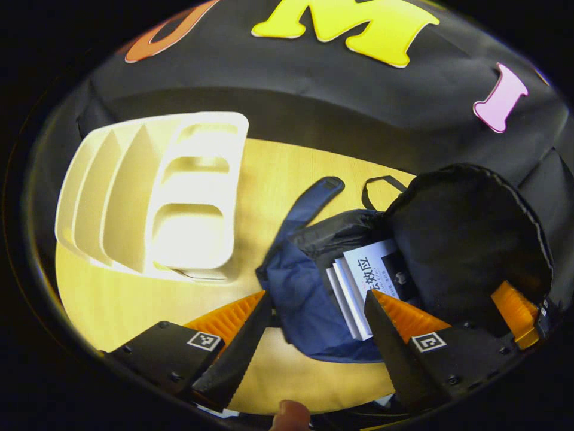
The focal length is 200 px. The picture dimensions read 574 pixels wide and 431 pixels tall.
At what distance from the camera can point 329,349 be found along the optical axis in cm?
21.3

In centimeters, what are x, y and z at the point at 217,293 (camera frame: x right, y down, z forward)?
(-12.2, 14.3, 27.9)

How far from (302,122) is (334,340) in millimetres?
504

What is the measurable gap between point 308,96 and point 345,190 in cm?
26.5

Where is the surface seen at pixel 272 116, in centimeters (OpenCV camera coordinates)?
(-4.5, -26.8, 40.0)

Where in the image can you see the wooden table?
(121,305)

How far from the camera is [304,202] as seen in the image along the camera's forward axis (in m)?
0.375

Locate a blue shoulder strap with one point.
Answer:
(312, 200)

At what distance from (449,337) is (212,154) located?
0.278 m

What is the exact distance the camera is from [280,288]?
260mm

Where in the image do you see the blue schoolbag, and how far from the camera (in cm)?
[300,299], 25.3 cm

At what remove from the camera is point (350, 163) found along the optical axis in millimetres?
488

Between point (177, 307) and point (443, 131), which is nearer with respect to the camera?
point (177, 307)

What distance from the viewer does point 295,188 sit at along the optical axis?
0.415m

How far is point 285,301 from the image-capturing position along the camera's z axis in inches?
9.88

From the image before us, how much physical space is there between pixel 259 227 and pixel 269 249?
58mm

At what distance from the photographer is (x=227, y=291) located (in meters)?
0.285

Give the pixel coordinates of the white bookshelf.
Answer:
(180, 197)

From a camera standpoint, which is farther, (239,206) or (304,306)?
(239,206)

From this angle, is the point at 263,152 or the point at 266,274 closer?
the point at 266,274

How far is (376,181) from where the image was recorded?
464mm
